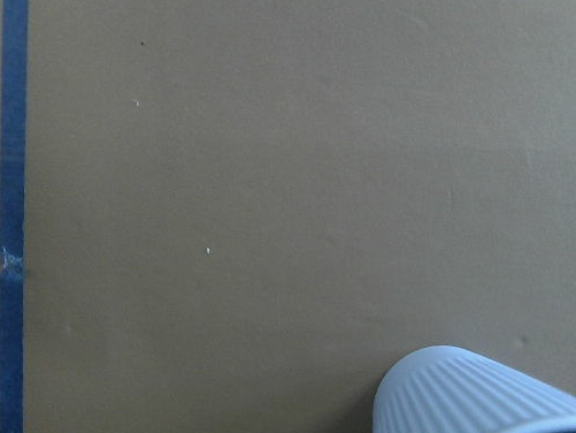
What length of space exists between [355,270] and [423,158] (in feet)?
0.17

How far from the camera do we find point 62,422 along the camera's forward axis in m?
0.22

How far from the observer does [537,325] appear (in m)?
0.21

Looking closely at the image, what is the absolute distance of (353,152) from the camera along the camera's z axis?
21.2 centimetres

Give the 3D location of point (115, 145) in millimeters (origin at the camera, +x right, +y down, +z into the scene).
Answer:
(-67, -28, 214)

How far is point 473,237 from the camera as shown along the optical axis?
8.36 inches

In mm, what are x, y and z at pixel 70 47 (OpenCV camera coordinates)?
(-84, -65, 213)

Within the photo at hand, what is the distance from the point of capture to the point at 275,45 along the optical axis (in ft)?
0.70

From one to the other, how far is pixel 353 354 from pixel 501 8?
0.15 m

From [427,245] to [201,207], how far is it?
0.09m

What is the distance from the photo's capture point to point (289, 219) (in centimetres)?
21.3

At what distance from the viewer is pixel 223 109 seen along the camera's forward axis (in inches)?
8.38

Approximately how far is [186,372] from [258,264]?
5.2cm

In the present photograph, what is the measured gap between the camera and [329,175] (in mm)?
213

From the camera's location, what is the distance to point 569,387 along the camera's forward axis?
213 millimetres

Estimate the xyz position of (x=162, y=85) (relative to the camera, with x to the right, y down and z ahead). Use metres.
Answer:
(-0.049, -0.051, 0.213)

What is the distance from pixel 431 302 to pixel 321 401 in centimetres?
6.0
